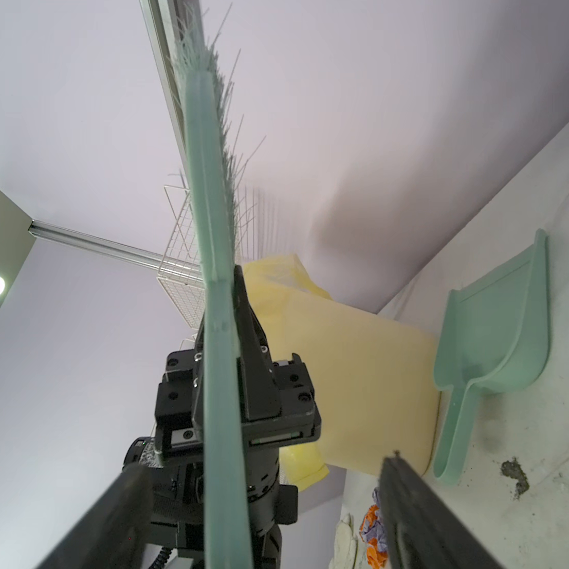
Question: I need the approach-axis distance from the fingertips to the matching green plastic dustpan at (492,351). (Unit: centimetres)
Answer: 20.6 cm

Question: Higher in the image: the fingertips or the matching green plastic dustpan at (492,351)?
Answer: the matching green plastic dustpan at (492,351)

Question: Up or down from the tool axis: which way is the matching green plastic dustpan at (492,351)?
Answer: down

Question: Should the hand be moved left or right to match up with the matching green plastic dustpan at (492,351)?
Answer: right

